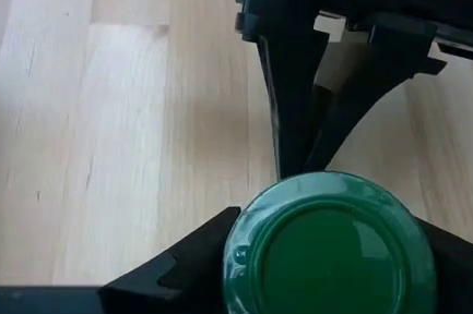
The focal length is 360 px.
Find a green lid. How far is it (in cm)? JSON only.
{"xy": [327, 264], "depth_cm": 7.1}
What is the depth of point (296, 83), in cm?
12.5
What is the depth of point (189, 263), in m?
0.069
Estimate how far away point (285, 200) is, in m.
0.075
